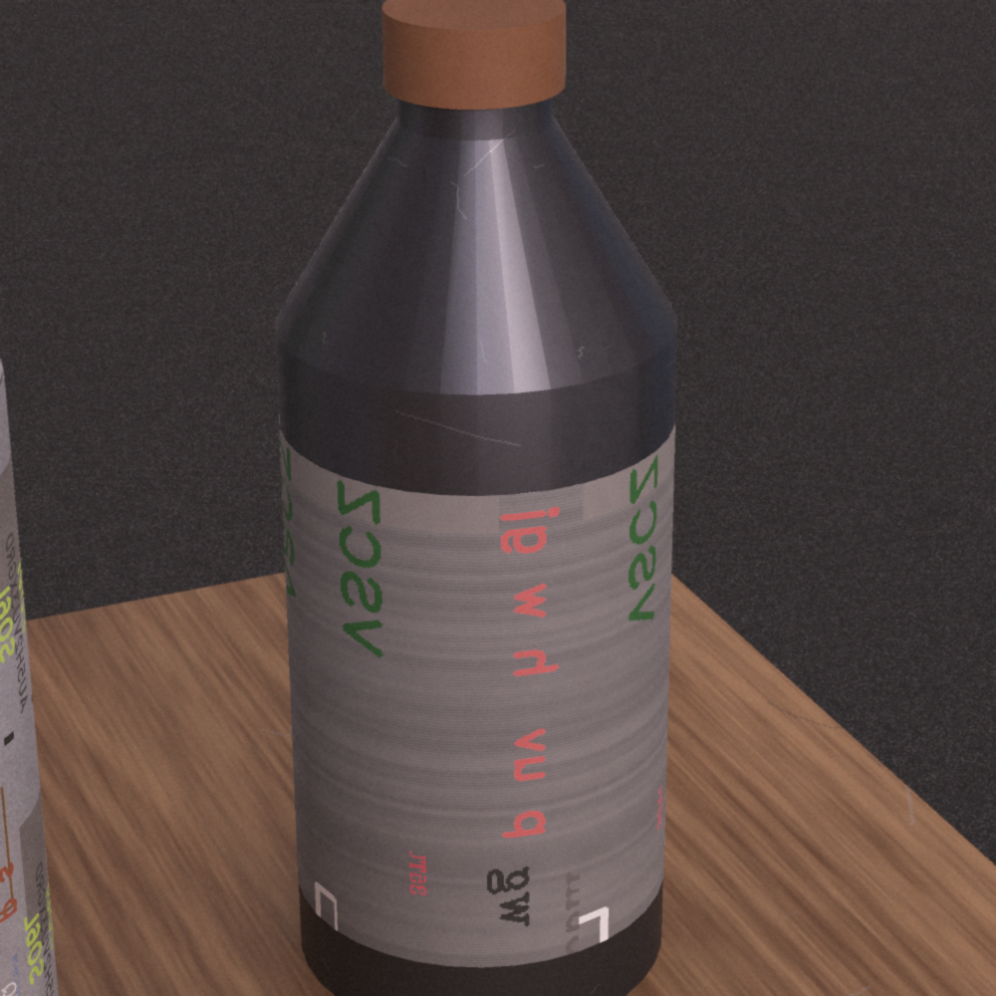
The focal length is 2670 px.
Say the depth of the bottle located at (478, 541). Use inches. 17.2 inches
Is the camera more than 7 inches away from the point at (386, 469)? Yes
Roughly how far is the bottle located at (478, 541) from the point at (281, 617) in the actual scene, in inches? 7.8 inches
